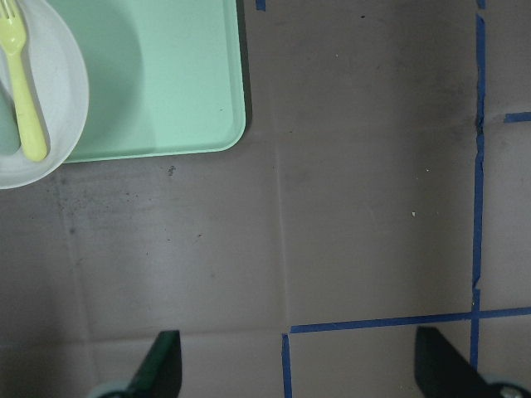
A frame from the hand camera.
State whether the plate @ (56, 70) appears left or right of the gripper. left
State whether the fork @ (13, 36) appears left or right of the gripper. left
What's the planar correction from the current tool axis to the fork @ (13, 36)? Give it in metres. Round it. 0.26 metres to the left and 0.20 metres up
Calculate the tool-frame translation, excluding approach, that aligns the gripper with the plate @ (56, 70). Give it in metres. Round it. 0.24 metres to the left and 0.17 metres up
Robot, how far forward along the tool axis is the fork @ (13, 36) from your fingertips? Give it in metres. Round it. 0.24 metres
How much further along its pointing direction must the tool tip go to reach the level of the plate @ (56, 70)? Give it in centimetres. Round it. 26 centimetres
